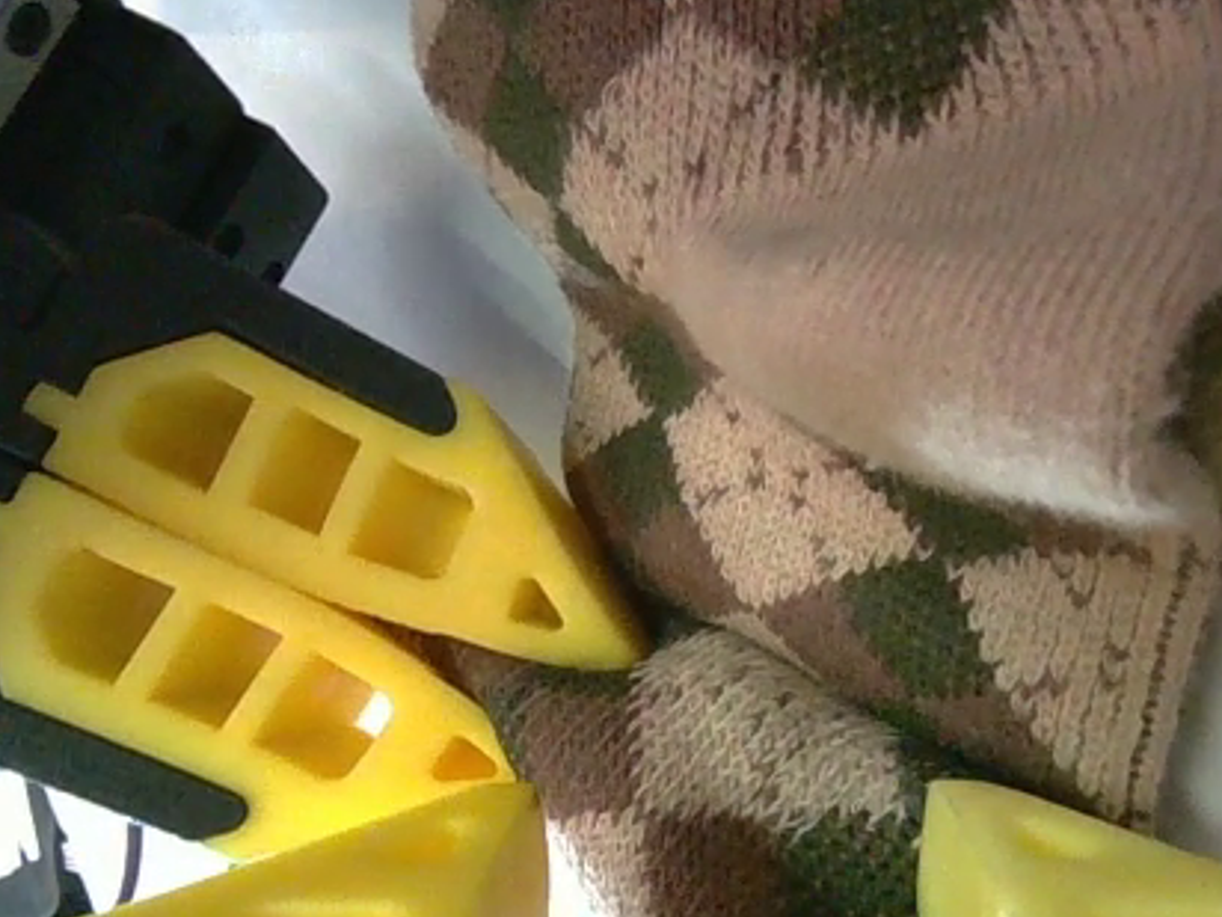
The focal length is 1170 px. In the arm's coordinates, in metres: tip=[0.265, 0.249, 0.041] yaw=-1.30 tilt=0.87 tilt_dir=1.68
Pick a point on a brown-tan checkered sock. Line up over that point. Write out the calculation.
Brown-tan checkered sock: at (906, 158)
Spot straight below the gripper: (828, 789)
Error right in the image ≈ -0.001 m
Error up in the image ≈ 0.053 m
Image right, in the arm's axes = (cos(yaw), sin(yaw)) = (cos(-1.30), sin(-1.30)) = (0.267, -0.964)
Image up, in the arm's axes = (-sin(yaw), cos(yaw)) = (0.964, 0.267)
Move = error right × image right + error up × image up = -0.001 × (0.267, -0.964) + 0.053 × (0.964, 0.267) = (0.051, 0.015) m
Goal = tip + move = (0.265, 0.249) + (0.051, 0.015) = (0.316, 0.264) m
Distance to move = √(0.051² + 0.015²) = 0.053 m
Lined up to begin with (within 0.02 m)? 0.053 ≥ 0.02, so no
